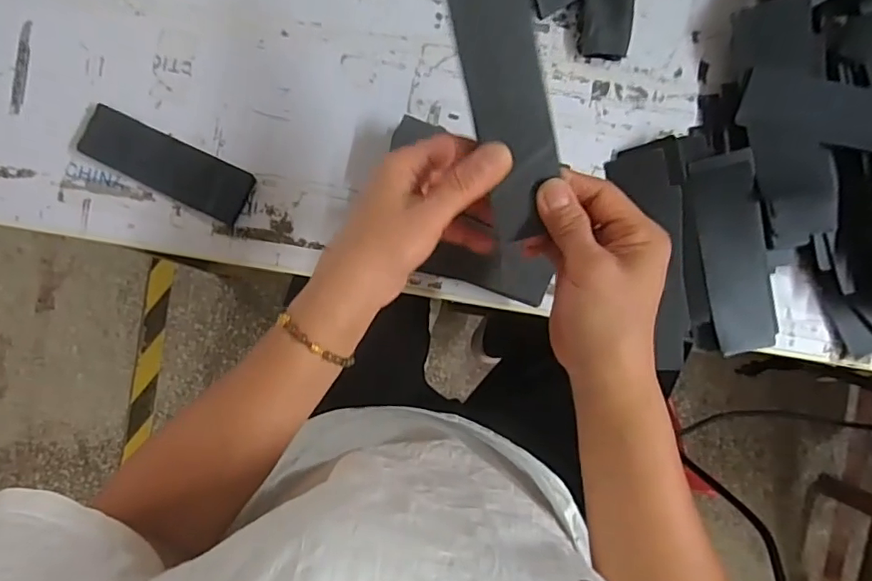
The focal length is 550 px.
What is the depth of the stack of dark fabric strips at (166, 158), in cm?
47.6
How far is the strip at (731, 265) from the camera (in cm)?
44.7
